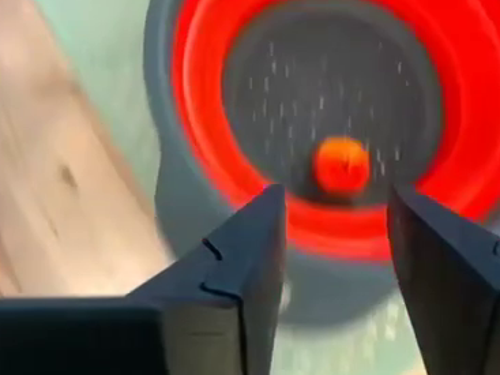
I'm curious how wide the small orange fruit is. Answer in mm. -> Approx. 31 millimetres
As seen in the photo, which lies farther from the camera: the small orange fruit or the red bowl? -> The red bowl
